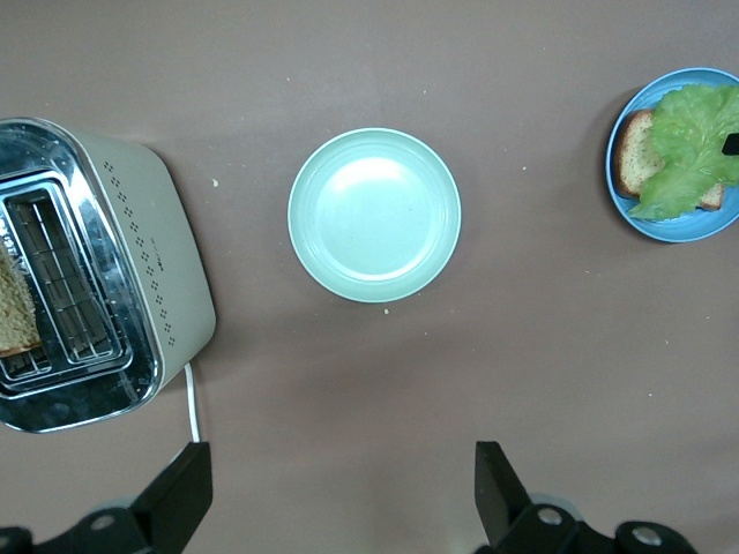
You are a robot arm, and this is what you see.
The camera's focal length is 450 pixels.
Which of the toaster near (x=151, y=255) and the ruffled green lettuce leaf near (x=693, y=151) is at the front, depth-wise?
That would be the toaster.

